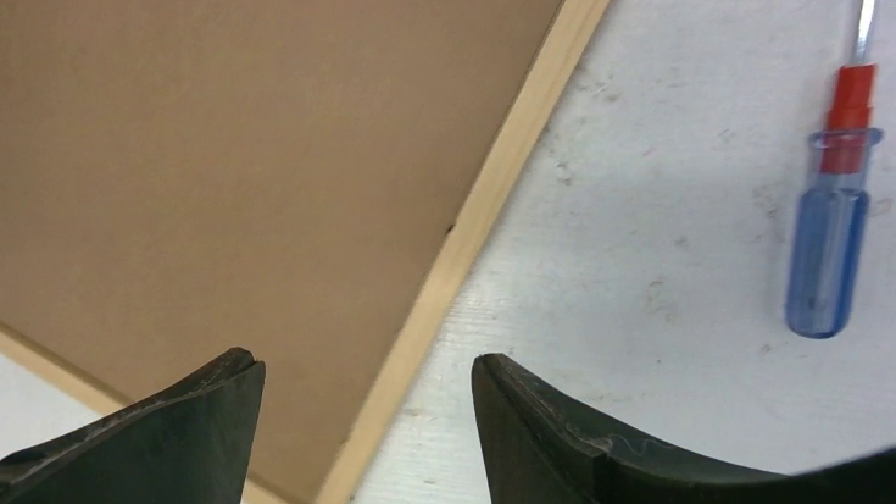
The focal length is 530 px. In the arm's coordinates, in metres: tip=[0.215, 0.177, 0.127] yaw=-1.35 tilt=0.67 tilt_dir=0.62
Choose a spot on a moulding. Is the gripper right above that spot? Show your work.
Moulding: pixel (473, 244)
Spot straight below the gripper: (438, 269)
Error right in the picture ≈ 0.016 m
Error up in the picture ≈ 0.013 m
Picture right, in the arm's axes = (cos(yaw), sin(yaw)) = (cos(-1.35), sin(-1.35)) = (0.219, -0.976)
Picture up, in the arm's axes = (-sin(yaw), cos(yaw)) = (0.976, 0.219)
Move = error right × picture right + error up × picture up = 0.016 × (0.219, -0.976) + 0.013 × (0.976, 0.219) = (0.016, -0.013) m
New position = tip + move = (0.215, 0.177) + (0.016, -0.013) = (0.231, 0.164) m
Distance to move = √(0.016² + (-0.013)²) = 0.021 m
Lined up (within 0.02 m)? 0.021 ≥ 0.02, so no
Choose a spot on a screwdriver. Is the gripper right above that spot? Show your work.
Screwdriver: pixel (832, 244)
Spot straight below the gripper: (438, 269)
Error right in the picture ≈ 0.157 m
Error up in the picture ≈ 0.021 m
Picture right, in the arm's axes = (cos(yaw), sin(yaw)) = (cos(-1.35), sin(-1.35)) = (0.219, -0.976)
Picture up, in the arm's axes = (-sin(yaw), cos(yaw)) = (0.976, 0.219)
Move = error right × picture right + error up × picture up = 0.157 × (0.219, -0.976) + 0.021 × (0.976, 0.219) = (0.055, -0.149) m
New position = tip + move = (0.215, 0.177) + (0.055, -0.149) = (0.270, 0.028) m
Distance to move = √(0.055² + (-0.149)²) = 0.159 m
Lined up (within 0.02 m)? 0.159 ≥ 0.02, so no
